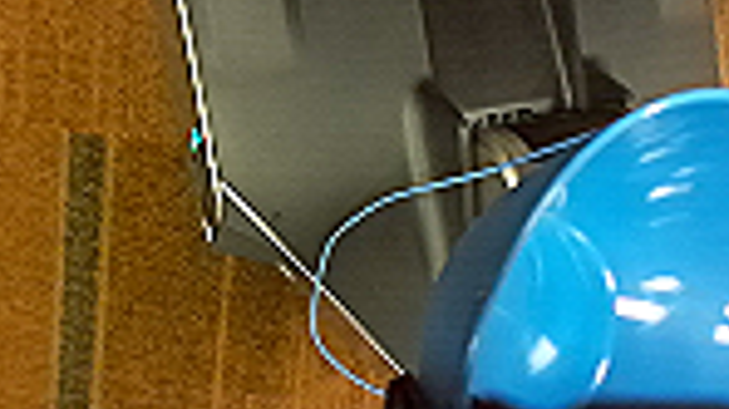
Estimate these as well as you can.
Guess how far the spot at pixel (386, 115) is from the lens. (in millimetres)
429 millimetres

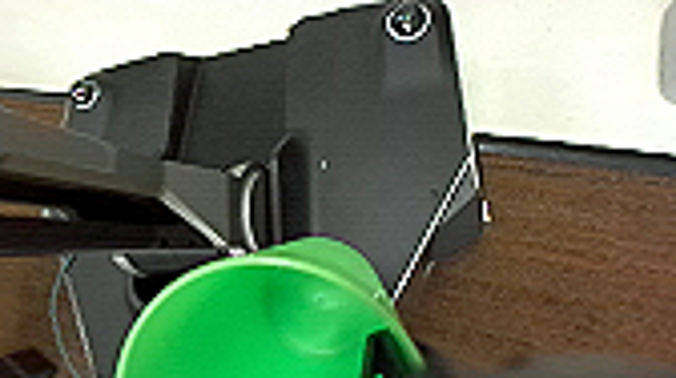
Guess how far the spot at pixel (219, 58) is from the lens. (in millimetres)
613 millimetres

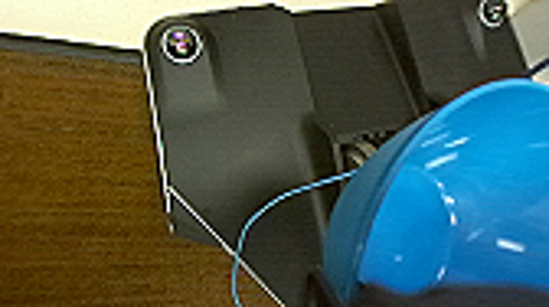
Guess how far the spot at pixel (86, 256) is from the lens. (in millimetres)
613 millimetres

